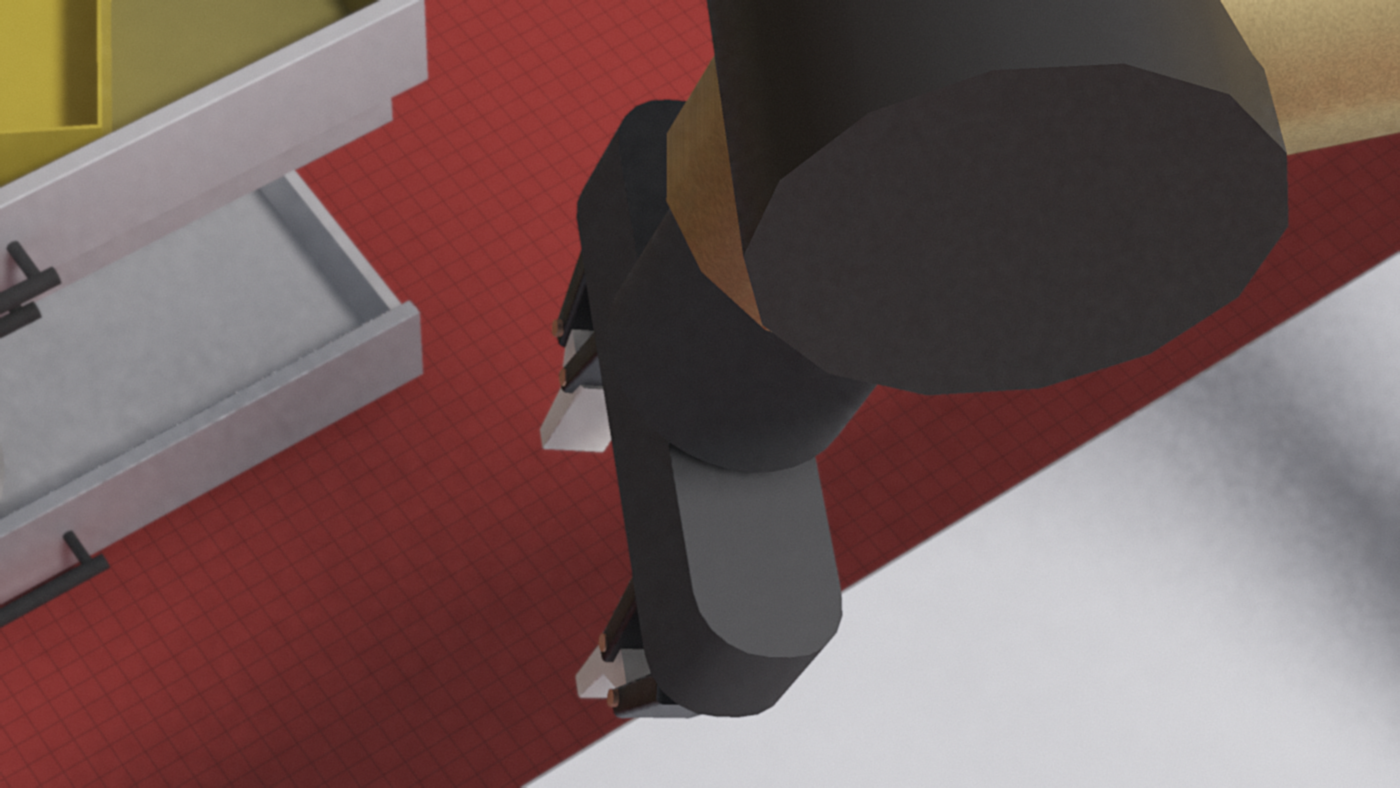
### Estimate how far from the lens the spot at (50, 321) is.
2101 mm.

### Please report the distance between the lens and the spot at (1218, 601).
1222 mm.

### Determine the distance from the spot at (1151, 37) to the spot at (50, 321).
1620 mm.

